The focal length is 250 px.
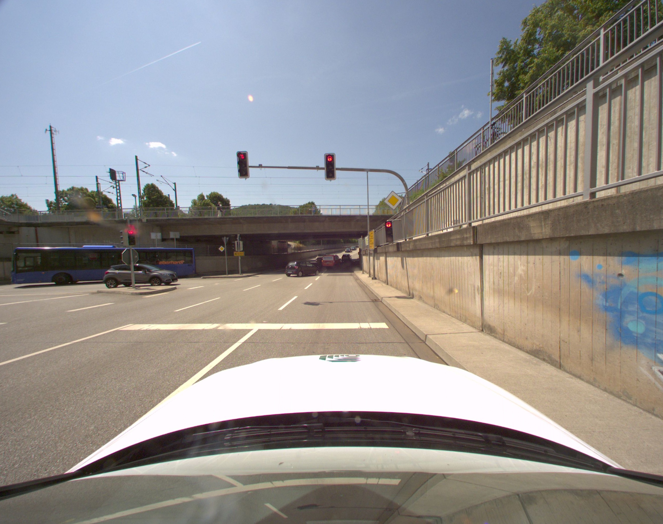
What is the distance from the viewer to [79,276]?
66.9ft

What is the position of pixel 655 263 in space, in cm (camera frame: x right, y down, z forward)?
(263, 3, 204)

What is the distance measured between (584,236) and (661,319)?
934 millimetres

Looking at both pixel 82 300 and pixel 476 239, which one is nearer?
pixel 476 239

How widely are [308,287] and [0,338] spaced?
420 inches

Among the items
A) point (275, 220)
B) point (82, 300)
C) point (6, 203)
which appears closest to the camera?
point (82, 300)

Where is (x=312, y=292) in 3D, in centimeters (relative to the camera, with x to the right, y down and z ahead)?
(-112, 153, 1196)

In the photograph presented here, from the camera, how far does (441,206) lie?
6.38m

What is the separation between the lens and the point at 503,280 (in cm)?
398

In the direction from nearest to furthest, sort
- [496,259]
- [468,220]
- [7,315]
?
[496,259]
[468,220]
[7,315]

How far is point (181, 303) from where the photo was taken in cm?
925

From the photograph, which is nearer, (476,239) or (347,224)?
(476,239)

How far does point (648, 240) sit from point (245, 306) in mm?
8716

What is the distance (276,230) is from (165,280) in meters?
15.4

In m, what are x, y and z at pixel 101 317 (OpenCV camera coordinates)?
(-6.59, 1.58, 6.96)

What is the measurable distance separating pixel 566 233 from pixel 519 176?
49.1 inches

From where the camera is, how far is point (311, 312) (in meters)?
7.45

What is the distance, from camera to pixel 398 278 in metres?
11.0

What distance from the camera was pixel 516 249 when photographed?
12.0 ft

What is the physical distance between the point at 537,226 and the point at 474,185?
1980mm

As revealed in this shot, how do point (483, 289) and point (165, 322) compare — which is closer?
point (483, 289)

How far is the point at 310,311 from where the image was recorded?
737cm

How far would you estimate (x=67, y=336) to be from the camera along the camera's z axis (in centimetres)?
513
